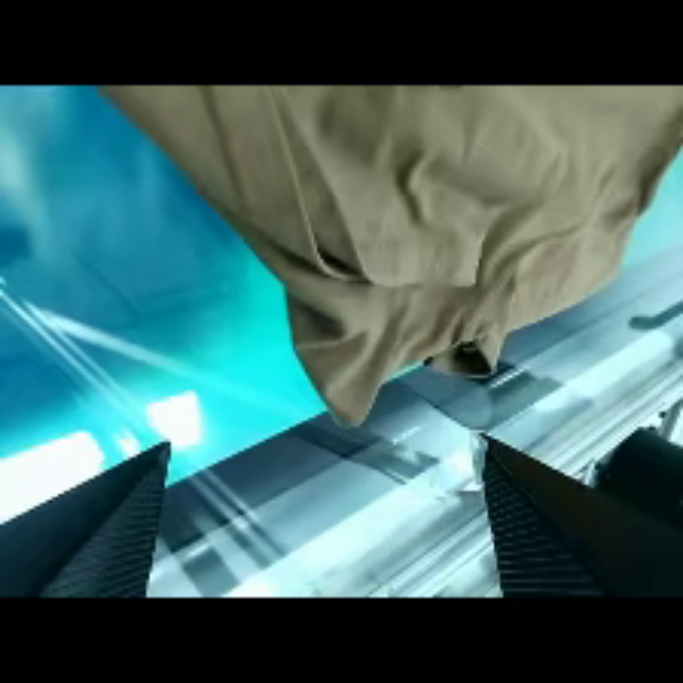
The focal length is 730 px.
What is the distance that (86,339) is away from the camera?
11.50 inches

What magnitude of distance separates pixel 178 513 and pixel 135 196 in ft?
0.54

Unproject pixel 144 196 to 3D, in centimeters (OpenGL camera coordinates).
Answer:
(-6.7, 6.0, -28.2)

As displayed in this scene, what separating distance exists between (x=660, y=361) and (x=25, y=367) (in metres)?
0.62

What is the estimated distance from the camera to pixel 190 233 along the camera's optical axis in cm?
30.4

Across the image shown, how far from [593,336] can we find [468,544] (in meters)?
0.21

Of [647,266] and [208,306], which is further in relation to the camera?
[647,266]

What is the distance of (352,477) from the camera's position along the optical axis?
0.45 metres

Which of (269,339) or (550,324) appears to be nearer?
(269,339)

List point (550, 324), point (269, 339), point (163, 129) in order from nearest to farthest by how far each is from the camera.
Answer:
point (163, 129)
point (269, 339)
point (550, 324)

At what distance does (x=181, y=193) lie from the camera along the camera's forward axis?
0.958ft

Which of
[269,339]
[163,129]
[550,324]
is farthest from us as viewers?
[550,324]

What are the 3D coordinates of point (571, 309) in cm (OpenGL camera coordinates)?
(19.8, 3.4, -57.3)

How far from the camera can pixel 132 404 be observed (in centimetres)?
32.1

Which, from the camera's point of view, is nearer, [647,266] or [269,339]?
[269,339]

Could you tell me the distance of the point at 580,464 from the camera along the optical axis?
63.4 cm

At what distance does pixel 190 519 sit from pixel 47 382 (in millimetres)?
120

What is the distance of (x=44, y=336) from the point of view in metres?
0.28

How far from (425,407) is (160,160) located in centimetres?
26.2

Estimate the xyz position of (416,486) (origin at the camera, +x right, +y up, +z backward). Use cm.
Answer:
(6.6, -8.9, -49.1)

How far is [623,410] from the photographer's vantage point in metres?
0.69

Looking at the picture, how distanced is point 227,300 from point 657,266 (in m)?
0.48

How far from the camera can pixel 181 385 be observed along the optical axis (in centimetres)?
33.6
